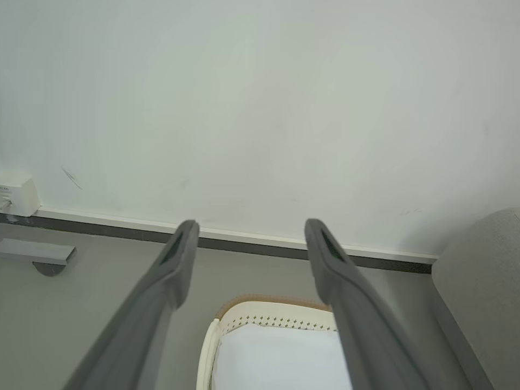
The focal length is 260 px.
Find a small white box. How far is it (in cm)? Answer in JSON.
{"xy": [12, 193], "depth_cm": 61.2}
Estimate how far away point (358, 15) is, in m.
0.433
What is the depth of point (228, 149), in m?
0.584
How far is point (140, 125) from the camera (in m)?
0.558
